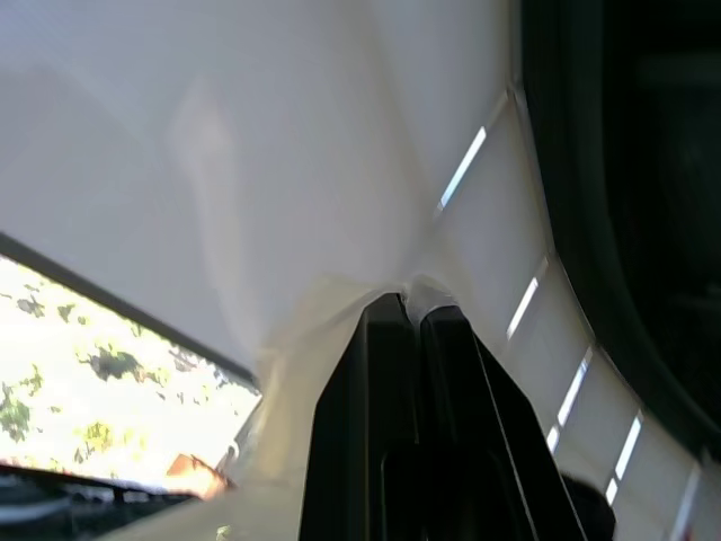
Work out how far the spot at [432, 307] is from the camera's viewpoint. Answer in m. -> around 0.108 m
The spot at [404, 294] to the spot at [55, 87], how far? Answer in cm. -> around 15.4 cm
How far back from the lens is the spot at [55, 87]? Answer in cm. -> around 16.3 cm
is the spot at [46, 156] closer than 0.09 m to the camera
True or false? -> false
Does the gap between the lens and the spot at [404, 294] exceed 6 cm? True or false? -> true
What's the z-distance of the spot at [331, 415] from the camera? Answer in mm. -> around 67 mm
